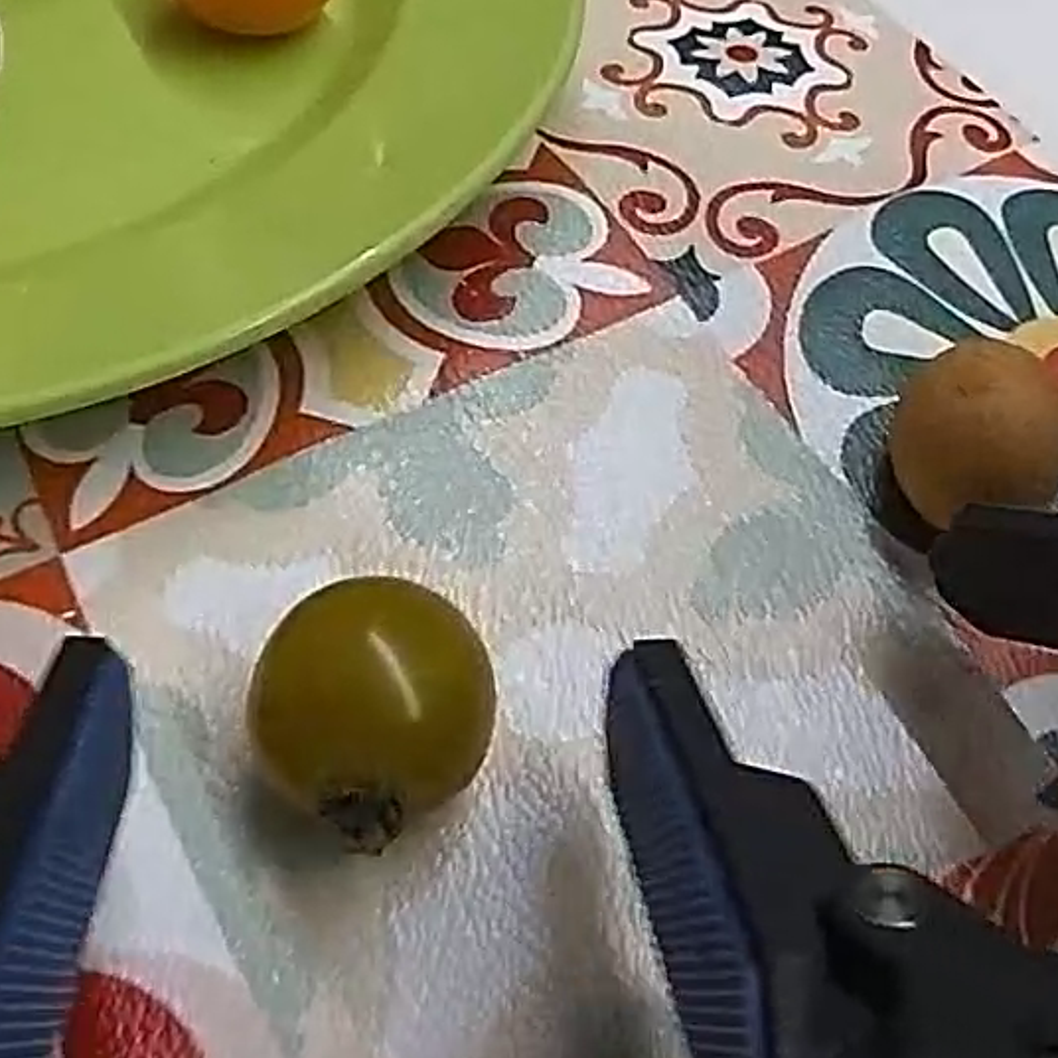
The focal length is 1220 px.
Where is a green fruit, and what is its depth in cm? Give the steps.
Location: (374, 707)
Edge pixels: (301, 811), (445, 599)
Span in the image = √((445 − 301)² + (811 − 599)²) = 256 px
Actual span ≈ 2.7 cm
Depth = focal length × actual span ÷ span in the image = 1220 × 2.7 ÷ 256 = 12.9 cm
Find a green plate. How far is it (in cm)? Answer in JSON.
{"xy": [383, 125], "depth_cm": 18.7}
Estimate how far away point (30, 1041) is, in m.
0.08
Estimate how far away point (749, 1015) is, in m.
0.07
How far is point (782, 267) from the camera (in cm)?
18.6
